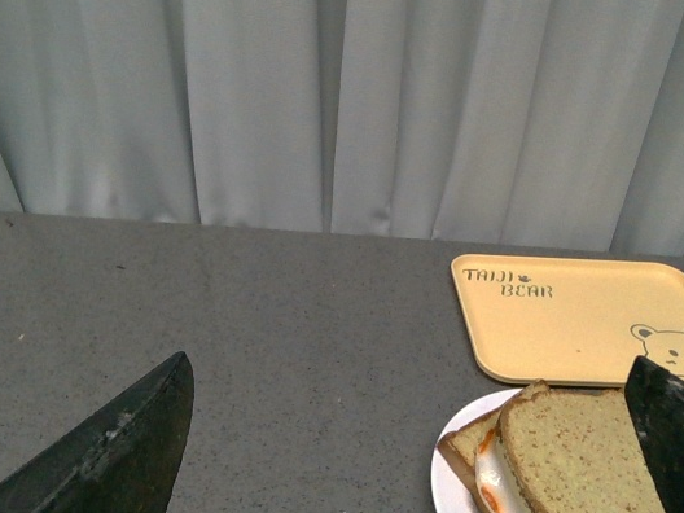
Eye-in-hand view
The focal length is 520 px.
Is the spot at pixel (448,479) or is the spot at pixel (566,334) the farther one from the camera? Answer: The spot at pixel (566,334).
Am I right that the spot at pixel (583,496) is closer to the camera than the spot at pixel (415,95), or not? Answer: Yes.
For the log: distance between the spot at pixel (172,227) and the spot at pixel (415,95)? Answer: Roughly 37.8 cm.
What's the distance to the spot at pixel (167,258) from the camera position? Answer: Roughly 66.7 cm.
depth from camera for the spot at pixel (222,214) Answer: Roughly 73.9 cm.
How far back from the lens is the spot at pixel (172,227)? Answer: Roughly 74.0 cm.
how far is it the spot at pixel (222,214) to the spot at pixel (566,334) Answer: Roughly 47.7 cm.
